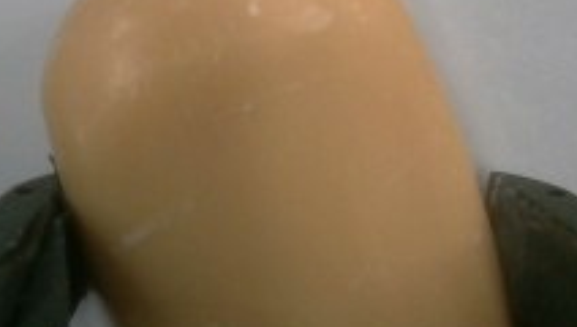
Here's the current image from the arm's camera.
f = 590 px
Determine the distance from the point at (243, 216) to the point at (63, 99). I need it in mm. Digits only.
30
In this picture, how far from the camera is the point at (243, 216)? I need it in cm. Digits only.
7.8
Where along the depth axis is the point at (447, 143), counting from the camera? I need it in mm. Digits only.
88
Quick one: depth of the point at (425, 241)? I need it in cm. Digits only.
8.4
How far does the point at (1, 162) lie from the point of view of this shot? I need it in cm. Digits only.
9.0
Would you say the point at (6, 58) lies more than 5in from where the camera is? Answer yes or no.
no
